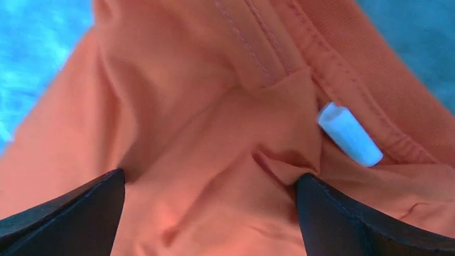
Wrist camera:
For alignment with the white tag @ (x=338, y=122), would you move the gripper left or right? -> Right.
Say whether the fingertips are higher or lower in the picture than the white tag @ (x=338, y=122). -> Lower.
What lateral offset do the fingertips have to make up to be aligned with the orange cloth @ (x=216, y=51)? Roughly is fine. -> Right by 4 millimeters.
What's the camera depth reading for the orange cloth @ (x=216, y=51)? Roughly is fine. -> 124 millimeters.
